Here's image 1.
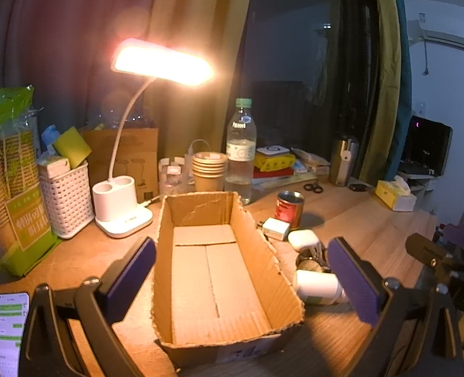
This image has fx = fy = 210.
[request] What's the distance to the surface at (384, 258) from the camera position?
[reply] 29.3cm
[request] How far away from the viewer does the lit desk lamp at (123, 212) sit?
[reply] 35.5cm
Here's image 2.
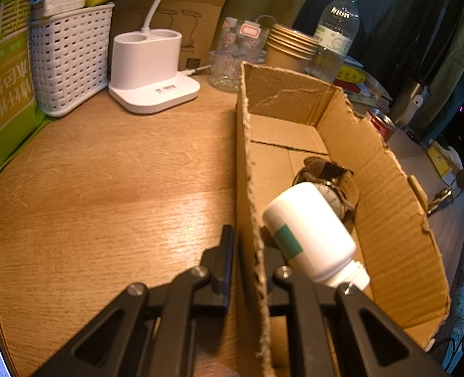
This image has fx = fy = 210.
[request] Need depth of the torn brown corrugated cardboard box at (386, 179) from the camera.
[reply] 13.6cm
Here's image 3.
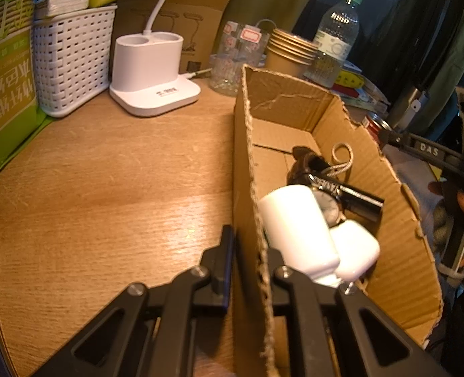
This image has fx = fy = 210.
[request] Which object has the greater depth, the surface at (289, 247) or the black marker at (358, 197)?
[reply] The black marker at (358, 197)
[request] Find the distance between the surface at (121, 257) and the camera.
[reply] 11.1cm
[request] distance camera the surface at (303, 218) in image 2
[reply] 10.9cm
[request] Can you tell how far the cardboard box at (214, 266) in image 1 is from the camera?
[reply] 28.2cm
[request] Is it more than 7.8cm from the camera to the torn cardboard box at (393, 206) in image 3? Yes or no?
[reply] Yes
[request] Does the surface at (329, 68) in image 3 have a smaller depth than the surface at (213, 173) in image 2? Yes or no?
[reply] No
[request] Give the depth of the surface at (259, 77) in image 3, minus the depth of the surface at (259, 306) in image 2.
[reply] 13.9cm
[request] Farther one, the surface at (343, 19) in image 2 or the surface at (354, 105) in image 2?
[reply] The surface at (354, 105) in image 2
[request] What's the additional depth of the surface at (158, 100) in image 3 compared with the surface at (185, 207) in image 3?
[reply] 5.4cm
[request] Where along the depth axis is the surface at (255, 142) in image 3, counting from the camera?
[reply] 21.1cm
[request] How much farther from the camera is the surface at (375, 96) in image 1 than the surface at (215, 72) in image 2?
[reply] 68.8cm
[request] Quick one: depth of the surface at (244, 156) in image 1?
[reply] 42.2cm
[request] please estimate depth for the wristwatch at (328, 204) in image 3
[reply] 13.6cm
